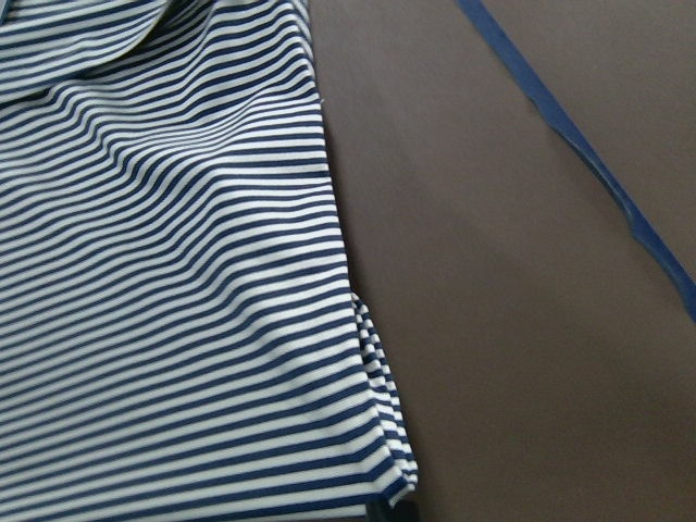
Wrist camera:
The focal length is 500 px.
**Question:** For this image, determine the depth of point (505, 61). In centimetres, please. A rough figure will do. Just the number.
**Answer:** 25

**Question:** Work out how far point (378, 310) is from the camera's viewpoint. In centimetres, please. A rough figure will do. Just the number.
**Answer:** 25

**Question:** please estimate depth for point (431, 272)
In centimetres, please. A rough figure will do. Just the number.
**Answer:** 25

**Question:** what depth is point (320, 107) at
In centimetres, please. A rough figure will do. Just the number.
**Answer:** 26

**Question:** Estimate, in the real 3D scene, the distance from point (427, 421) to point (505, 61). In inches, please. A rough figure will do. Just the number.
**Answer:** 7

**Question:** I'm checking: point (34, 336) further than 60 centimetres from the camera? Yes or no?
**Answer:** No

